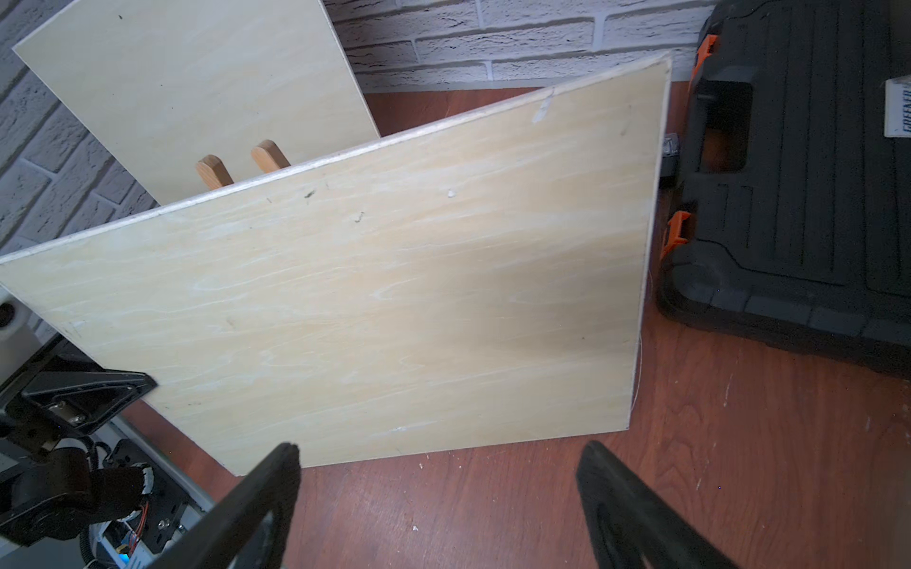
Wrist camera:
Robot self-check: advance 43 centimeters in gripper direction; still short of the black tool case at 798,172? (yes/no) no
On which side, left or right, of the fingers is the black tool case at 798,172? right
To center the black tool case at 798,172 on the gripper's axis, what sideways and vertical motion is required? 30.2 centimeters right, then 4.2 centimeters up
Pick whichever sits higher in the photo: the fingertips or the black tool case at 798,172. the black tool case at 798,172
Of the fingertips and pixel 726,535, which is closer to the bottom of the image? pixel 726,535
